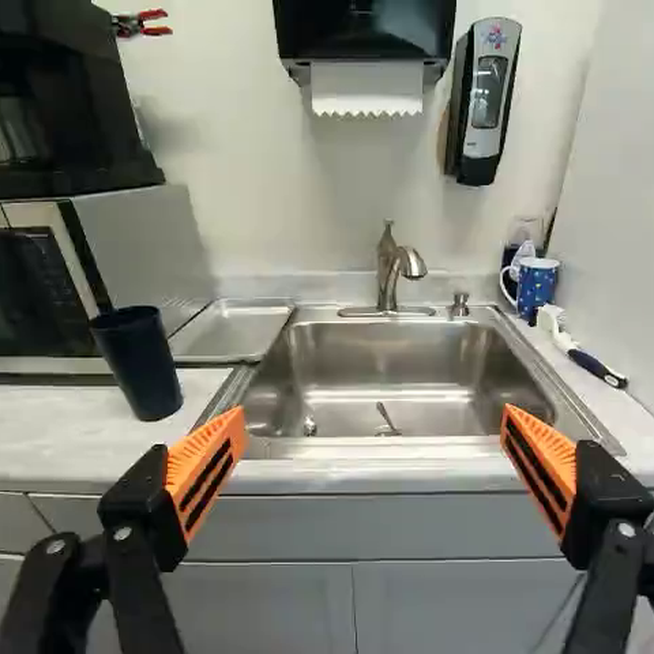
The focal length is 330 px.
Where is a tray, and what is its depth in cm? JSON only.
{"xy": [235, 331], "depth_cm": 78.8}
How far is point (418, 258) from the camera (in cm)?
63.5
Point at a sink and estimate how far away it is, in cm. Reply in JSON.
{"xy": [386, 353], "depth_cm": 87.3}
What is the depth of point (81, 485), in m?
0.447
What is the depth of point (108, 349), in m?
0.455
